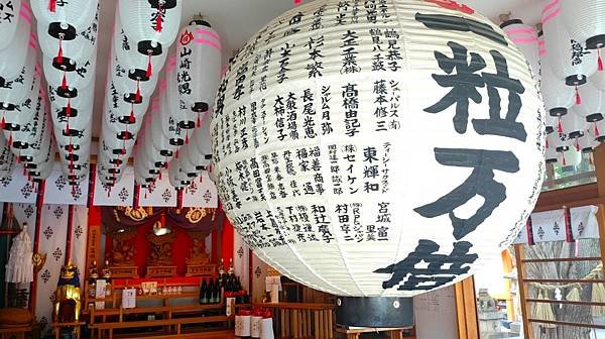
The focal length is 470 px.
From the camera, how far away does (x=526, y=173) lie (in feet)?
2.71

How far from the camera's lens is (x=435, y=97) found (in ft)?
2.49

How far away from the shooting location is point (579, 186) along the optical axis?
140 inches

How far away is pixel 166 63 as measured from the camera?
2670mm

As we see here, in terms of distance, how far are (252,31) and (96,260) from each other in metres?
4.82

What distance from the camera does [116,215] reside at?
632cm

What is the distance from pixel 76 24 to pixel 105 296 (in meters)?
5.01

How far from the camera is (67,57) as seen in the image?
1699 millimetres

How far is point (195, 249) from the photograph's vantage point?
7.09 metres

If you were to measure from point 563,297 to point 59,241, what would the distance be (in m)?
5.59

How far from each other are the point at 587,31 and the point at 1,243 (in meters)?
6.15

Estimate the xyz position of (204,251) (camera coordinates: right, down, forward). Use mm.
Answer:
(-1500, 1254, 7156)

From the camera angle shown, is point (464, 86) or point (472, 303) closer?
point (464, 86)

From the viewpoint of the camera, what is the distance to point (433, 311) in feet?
15.7

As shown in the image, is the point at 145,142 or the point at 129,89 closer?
the point at 129,89

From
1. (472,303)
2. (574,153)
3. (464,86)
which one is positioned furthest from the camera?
(472,303)

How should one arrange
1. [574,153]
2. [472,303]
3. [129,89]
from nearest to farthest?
1. [129,89]
2. [574,153]
3. [472,303]

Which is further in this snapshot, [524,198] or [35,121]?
[35,121]

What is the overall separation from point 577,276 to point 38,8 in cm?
397

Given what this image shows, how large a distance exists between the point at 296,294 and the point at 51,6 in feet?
15.4

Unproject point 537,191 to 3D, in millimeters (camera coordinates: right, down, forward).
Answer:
(458, 42, 912)

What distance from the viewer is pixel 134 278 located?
637cm

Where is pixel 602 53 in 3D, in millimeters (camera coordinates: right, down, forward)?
(1313, -505, 2053)
